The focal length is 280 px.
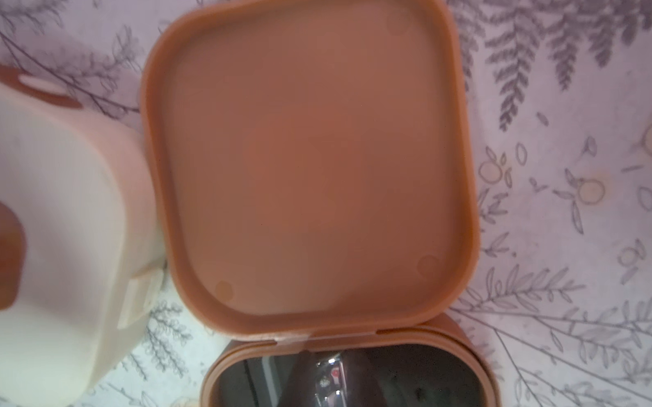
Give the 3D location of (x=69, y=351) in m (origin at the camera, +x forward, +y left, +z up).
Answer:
(0.099, 0.092, -0.050)

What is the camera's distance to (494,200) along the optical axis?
0.10m

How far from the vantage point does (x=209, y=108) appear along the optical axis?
0.331 feet

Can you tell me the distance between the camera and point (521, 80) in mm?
92

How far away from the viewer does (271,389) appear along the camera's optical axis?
0.11 m

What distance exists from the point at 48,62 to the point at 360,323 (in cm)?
15.4

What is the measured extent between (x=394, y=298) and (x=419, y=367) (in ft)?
0.09

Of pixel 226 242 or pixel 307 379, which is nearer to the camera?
pixel 307 379

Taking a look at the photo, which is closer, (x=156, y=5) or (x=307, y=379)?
(x=307, y=379)

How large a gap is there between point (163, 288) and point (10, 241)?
5.0cm

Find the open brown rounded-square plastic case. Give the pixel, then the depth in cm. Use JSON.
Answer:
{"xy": [306, 162], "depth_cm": 9.9}

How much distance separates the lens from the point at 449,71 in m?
0.09

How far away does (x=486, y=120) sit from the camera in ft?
0.31

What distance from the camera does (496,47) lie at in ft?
0.30

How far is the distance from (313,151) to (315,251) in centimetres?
3.4

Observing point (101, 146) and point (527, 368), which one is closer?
point (101, 146)

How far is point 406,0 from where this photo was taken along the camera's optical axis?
9.0 cm

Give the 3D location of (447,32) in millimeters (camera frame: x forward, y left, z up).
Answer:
(90, -39, 51)
